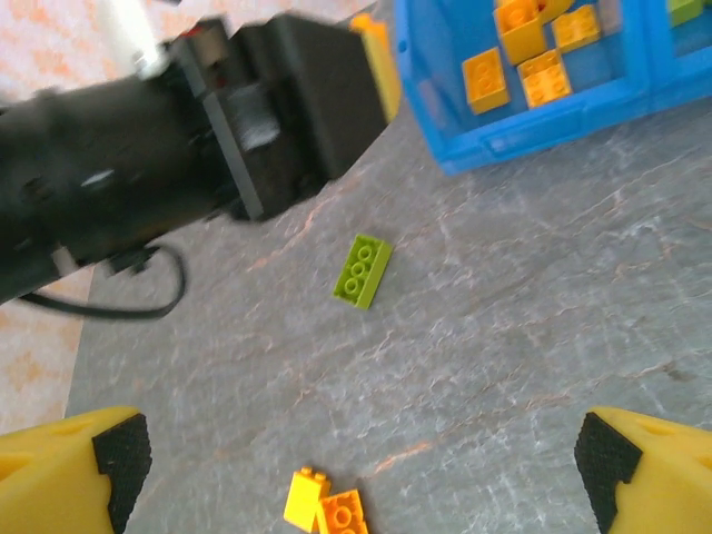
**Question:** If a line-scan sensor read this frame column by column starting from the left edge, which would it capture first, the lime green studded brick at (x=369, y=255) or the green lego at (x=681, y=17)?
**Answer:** The lime green studded brick

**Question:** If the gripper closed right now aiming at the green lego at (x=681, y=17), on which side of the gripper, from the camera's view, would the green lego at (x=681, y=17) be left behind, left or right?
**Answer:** Right

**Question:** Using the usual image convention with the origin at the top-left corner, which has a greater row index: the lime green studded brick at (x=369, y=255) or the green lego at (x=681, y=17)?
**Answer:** The lime green studded brick

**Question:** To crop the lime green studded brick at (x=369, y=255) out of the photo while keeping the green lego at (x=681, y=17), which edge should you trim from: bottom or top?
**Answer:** Bottom

